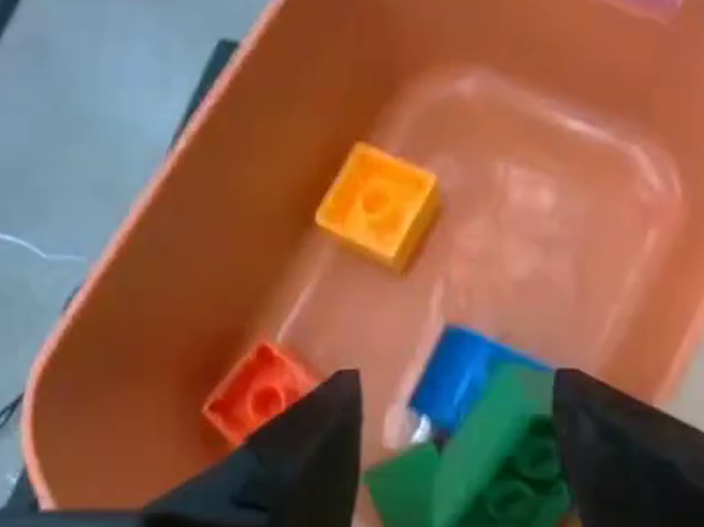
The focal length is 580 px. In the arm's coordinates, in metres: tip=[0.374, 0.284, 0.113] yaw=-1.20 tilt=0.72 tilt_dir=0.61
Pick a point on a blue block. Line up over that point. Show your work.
Blue block: pixel (466, 358)
Where the gripper would land: (478, 430)
Error right in the picture ≈ -0.005 m
Error up in the picture ≈ 0.026 m
Picture right, in the arm's axes = (cos(yaw), sin(yaw)) = (cos(-1.20), sin(-1.20)) = (0.362, -0.932)
Picture up, in the arm's axes = (-sin(yaw), cos(yaw)) = (0.932, 0.362)
Move = error right × picture right + error up × picture up = -0.005 × (0.362, -0.932) + 0.026 × (0.932, 0.362) = (0.022, 0.014) m
Target = tip + move = (0.374, 0.284) + (0.022, 0.014) = (0.396, 0.298) m
Length of the move = √(0.022² + 0.014²) = 0.026 m
Lined up before the move (within 0.02 m)? 0.026 ≥ 0.02, so no
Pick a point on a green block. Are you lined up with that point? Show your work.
Green block: pixel (400, 480)
Where the gripper would land: (478, 430)
Error right in the picture ≈ -0.027 m
Error up in the picture ≈ -0.012 m
Picture right, in the arm's axes = (cos(yaw), sin(yaw)) = (cos(-1.20), sin(-1.20)) = (0.362, -0.932)
Picture up, in the arm's axes = (-sin(yaw), cos(yaw)) = (0.932, 0.362)
Move = error right × picture right + error up × picture up = -0.027 × (0.362, -0.932) + (-0.012) × (0.932, 0.362) = (-0.021, 0.021) m
Target = tip + move = (0.374, 0.284) + (-0.021, 0.021) = (0.353, 0.305) m
Length of the move = √((-0.021)² + 0.021²) = 0.030 m
Lined up (within 0.02 m)? 0.030 ≥ 0.02, so no
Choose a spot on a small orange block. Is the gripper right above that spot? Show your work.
Small orange block: pixel (381, 204)
Where the gripper would land: (478, 430)
Error right in the picture ≈ -0.032 m
Error up in the picture ≈ 0.079 m
Picture right, in the arm's axes = (cos(yaw), sin(yaw)) = (cos(-1.20), sin(-1.20)) = (0.362, -0.932)
Picture up, in the arm's axes = (-sin(yaw), cos(yaw)) = (0.932, 0.362)
Move = error right × picture right + error up × picture up = -0.032 × (0.362, -0.932) + 0.079 × (0.932, 0.362) = (0.062, 0.058) m
Target = tip + move = (0.374, 0.284) + (0.062, 0.058) = (0.436, 0.342) m
Length of the move = √(0.062² + 0.058²) = 0.085 m
Lined up (within 0.02 m)? 0.085 ≥ 0.02, so no
